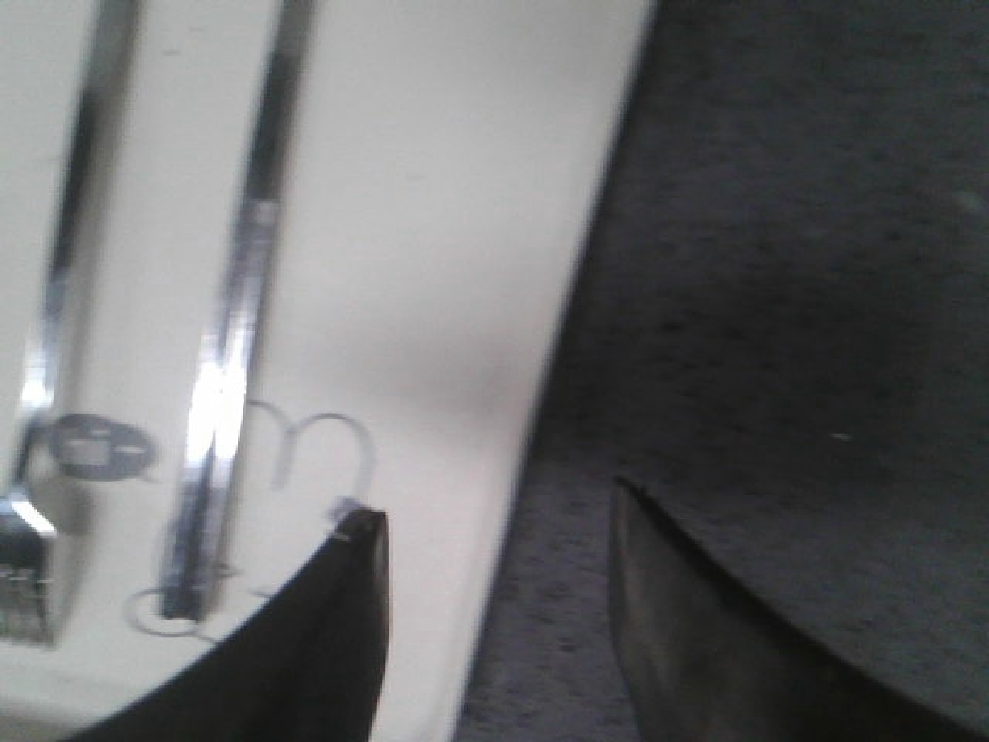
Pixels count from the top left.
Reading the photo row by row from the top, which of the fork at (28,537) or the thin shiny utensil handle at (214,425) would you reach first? the thin shiny utensil handle
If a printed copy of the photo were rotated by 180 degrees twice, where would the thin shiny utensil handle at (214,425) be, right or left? left
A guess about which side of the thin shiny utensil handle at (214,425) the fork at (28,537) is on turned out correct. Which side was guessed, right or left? left
